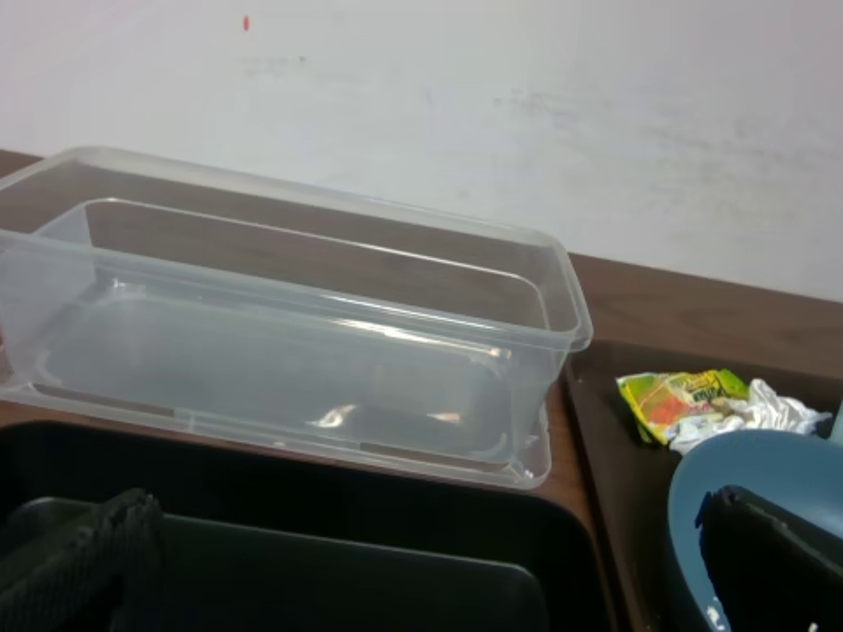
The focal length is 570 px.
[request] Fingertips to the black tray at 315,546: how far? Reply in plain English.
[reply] Distance from the fingertips to the black tray at 315,546: 19.3 centimeters.
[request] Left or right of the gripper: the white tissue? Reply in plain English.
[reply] The side of the gripper that the white tissue is on is the right.
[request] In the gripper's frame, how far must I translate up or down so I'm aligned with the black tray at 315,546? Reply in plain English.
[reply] The gripper's vertical error to the black tray at 315,546, expressed in its own frame, is 14.1 centimeters down.
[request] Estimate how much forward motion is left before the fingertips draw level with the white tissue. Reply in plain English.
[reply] Moving straight along its axis, the tool tip reaches the level of the white tissue after 24.4 centimeters.
